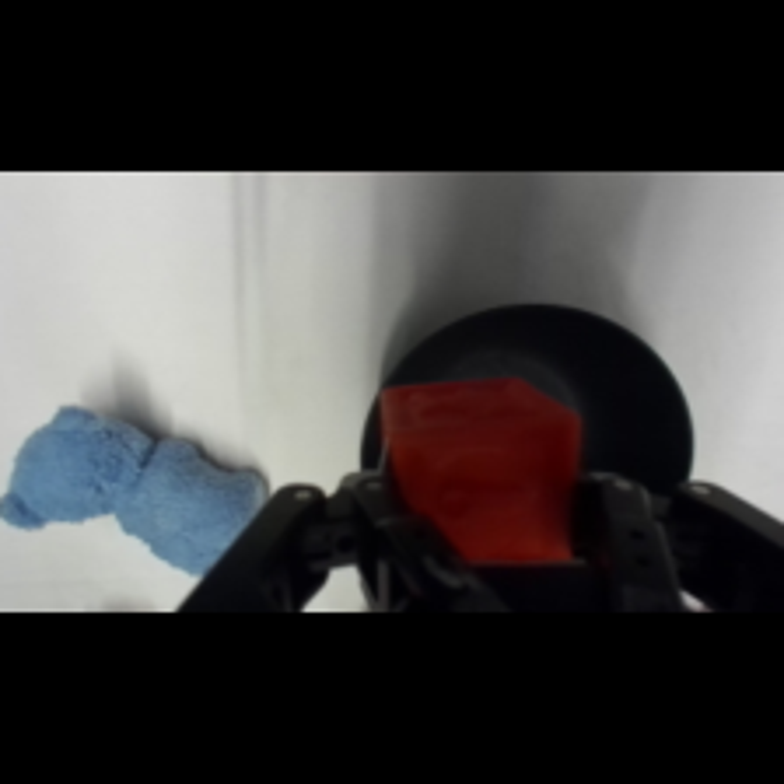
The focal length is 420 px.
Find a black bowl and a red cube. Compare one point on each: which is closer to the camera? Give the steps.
Black bowl: pixel (631, 404), depth ≈ 23.7 cm
Red cube: pixel (495, 467), depth ≈ 11.7 cm
Depths: 11.7 < 23.7
Closer: red cube
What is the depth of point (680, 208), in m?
0.24
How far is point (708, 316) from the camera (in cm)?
25.5
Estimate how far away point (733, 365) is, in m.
0.26
